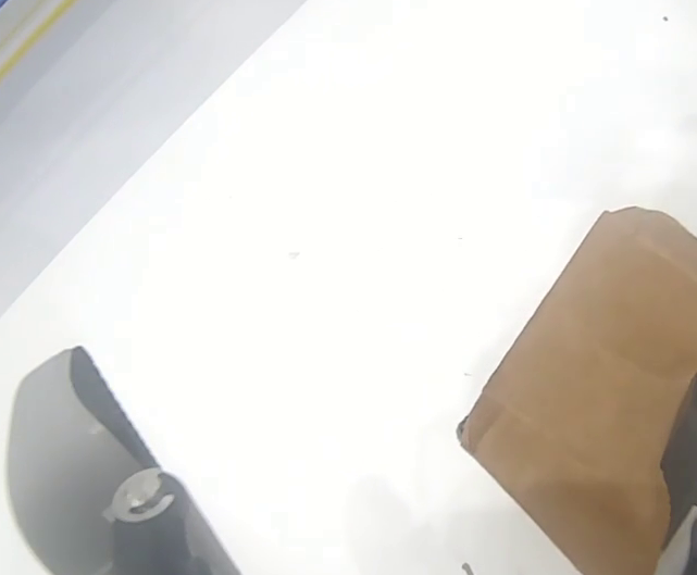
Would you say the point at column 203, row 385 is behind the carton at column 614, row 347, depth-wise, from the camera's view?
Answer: Yes
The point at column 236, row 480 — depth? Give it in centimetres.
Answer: Roughly 28.0 cm from the viewpoint.
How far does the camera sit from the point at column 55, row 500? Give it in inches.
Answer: Depth: 3.1 in.
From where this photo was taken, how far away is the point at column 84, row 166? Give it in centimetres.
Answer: Its depth is about 191.5 cm.
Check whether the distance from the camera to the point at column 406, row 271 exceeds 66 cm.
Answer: No
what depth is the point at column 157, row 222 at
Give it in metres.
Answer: It's about 0.410 m away.
